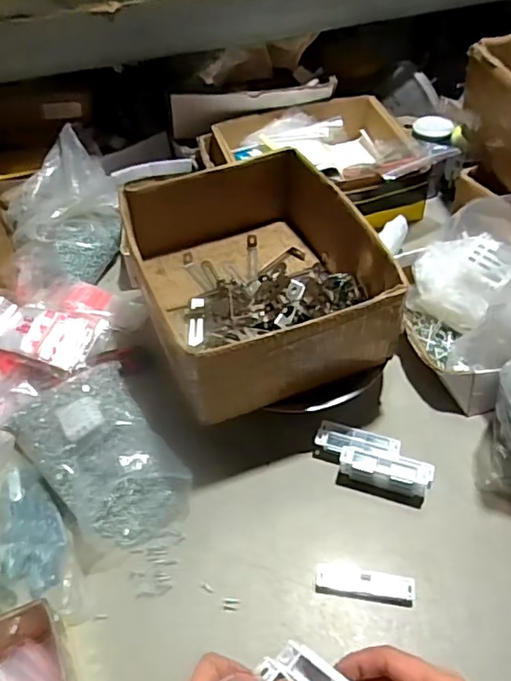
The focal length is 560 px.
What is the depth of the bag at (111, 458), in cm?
64.2
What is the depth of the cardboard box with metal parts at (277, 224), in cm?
67.7
